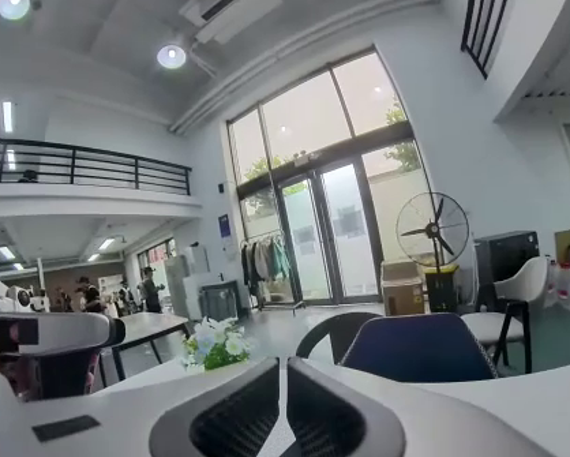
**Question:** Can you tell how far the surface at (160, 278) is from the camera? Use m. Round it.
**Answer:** 5.05

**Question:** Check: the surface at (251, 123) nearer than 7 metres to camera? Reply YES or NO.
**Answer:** YES

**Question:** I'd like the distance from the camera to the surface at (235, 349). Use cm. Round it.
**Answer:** 36

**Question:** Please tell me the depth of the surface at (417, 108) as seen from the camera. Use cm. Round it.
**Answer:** 259

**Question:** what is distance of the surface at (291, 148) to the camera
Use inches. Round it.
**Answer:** 153

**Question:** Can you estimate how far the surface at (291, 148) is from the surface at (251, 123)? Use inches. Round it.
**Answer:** 50

